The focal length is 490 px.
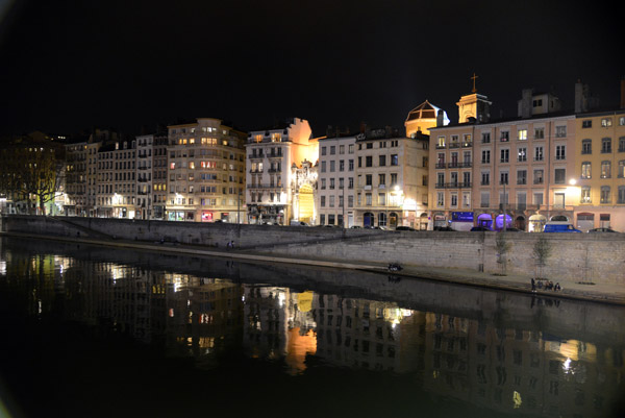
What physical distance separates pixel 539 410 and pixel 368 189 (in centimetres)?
5462

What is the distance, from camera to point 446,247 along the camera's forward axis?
5253 centimetres

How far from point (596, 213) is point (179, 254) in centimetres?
5565

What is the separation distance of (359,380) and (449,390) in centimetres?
439

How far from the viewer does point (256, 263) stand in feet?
212

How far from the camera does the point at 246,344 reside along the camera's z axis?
99.7ft

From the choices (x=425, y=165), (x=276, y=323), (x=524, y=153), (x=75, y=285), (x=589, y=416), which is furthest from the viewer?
(x=425, y=165)

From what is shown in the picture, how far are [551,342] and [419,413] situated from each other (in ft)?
47.3

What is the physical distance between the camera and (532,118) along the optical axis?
199 feet

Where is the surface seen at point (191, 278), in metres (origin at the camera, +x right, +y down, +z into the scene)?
(-13.43, 7.72, 54.22)

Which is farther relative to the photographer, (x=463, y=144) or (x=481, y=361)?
(x=463, y=144)

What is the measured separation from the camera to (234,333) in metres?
32.9

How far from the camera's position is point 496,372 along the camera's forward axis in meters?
26.3

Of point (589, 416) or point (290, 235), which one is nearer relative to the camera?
point (589, 416)

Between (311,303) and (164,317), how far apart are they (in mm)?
12131

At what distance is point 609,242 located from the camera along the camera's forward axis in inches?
1704

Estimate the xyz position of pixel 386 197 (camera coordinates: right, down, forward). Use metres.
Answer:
(11.09, -1.71, 72.94)

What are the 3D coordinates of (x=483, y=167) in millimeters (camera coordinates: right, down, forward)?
(22554, -5484, 64500)

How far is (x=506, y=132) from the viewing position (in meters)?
62.8

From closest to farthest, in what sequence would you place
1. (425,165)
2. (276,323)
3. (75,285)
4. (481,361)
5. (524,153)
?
(481,361)
(276,323)
(75,285)
(524,153)
(425,165)

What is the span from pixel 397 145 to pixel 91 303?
4712 cm

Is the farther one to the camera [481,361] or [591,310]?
[591,310]

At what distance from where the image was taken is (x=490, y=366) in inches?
1071
